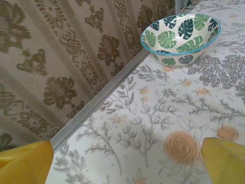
What is the two-direction offset between the gripper axis and the leaf-patterned bowl at (180, 36)? Give it in centimetres. Number only. Count right and down as positive. (10.7, -4.3)
remaining gripper advance to the leaf-patterned bowl at (180, 36)? Give it in centimetres. Number only. 23.8
